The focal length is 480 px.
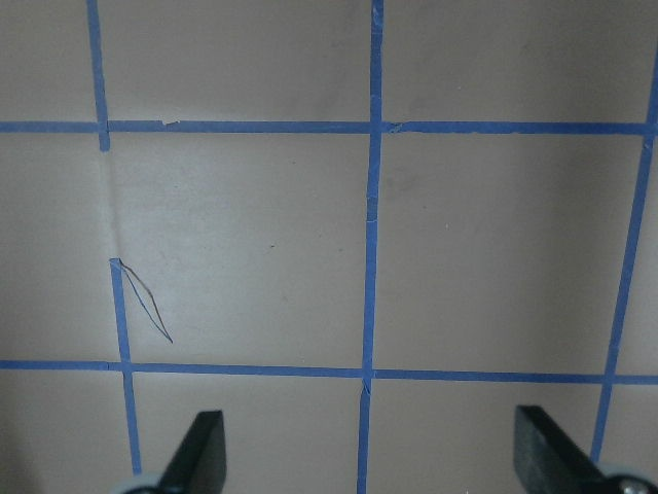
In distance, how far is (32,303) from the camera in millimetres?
480

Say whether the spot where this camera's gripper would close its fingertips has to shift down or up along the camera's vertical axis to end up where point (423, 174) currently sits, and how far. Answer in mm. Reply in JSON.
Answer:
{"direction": "up", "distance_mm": 123}

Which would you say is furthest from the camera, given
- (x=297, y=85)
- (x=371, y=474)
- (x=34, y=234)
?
(x=371, y=474)

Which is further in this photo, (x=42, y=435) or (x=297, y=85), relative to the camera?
(x=42, y=435)

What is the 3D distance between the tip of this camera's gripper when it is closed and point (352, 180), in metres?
0.302

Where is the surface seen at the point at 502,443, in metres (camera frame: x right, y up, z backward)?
(0.178, -0.204, -0.498)

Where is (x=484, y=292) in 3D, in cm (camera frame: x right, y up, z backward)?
(14.7, -4.4, -45.9)

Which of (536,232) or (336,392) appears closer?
(536,232)

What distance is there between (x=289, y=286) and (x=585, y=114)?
30.8 centimetres

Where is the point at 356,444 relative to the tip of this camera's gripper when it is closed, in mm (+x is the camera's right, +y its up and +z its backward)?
(15, -150, -345)

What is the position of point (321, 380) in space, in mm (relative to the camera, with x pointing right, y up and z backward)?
(-10, -136, -488)

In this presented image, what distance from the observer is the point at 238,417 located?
50.3cm

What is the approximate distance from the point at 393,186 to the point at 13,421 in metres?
0.476

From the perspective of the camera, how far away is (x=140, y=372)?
495 millimetres

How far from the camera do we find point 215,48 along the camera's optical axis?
0.414 m

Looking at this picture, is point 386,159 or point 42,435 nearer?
point 386,159

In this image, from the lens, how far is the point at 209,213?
45.0 cm

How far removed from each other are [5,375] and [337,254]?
375mm

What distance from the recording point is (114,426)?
51.2 centimetres

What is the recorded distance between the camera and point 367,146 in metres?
0.429

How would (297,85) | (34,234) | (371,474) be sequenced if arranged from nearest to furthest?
(297,85)
(34,234)
(371,474)

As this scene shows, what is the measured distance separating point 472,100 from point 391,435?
1.120 feet

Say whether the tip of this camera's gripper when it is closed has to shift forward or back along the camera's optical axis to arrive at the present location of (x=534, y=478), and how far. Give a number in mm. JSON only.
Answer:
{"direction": "back", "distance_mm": 29}

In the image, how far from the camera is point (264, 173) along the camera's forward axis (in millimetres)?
439

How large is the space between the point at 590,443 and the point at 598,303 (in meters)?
0.155

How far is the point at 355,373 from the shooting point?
1.591 feet
